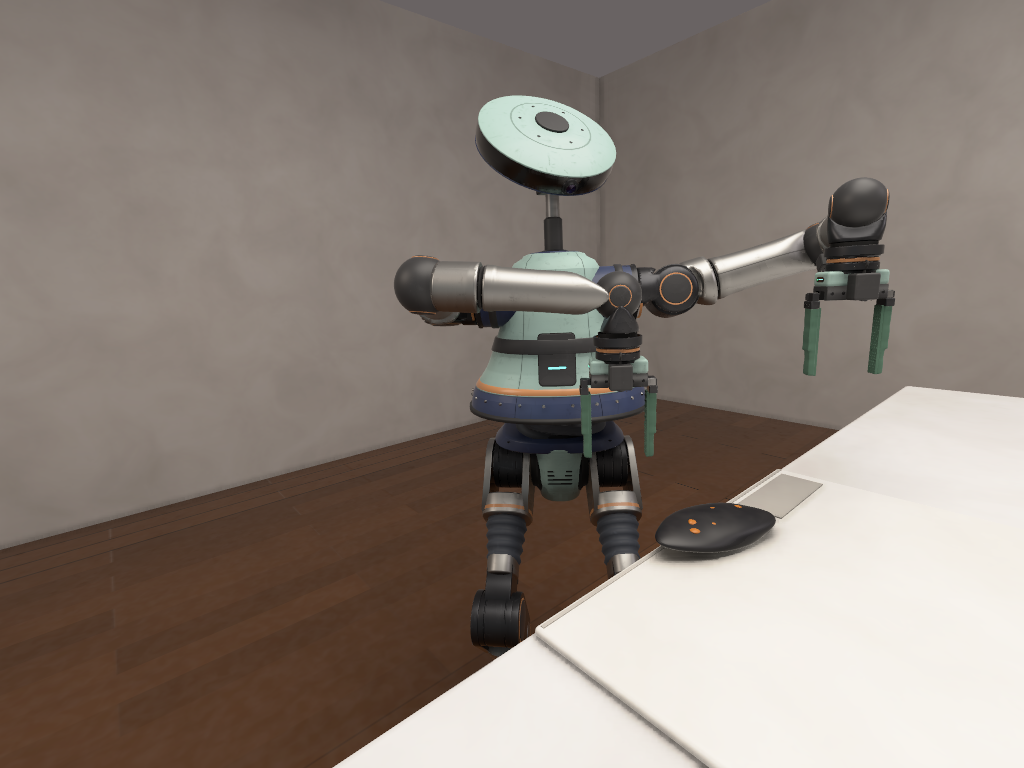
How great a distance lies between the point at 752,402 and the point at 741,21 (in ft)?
9.046

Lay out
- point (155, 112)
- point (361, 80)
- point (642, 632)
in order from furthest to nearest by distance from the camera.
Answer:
point (361, 80) > point (155, 112) > point (642, 632)

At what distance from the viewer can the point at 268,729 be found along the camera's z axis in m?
1.264

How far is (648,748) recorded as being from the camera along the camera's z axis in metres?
0.390

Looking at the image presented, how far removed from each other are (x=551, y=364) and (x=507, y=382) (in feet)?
0.321

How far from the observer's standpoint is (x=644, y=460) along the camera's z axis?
2.993 m

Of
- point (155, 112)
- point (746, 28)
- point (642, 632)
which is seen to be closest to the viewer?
point (642, 632)

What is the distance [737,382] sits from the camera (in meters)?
3.880

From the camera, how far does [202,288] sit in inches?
104.16

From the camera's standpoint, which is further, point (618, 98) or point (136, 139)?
point (618, 98)

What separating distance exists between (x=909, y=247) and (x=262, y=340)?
12.913 ft

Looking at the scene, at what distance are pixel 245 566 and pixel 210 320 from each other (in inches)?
55.71

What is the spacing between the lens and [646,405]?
709mm

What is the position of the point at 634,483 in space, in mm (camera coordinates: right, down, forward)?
(288, 234, 1134)

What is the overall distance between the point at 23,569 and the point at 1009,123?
521.7cm

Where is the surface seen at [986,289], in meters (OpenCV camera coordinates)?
(2.658, -0.529, 2.706)

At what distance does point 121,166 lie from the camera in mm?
2367

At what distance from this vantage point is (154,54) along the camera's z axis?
2.393 metres

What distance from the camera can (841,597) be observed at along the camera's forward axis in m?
0.540

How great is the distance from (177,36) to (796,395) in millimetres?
4356

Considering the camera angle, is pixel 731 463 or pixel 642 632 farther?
pixel 731 463

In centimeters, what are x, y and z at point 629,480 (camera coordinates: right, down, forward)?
(28.3, 23.2, 116.3)

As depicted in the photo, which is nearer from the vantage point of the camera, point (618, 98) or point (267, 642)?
point (267, 642)
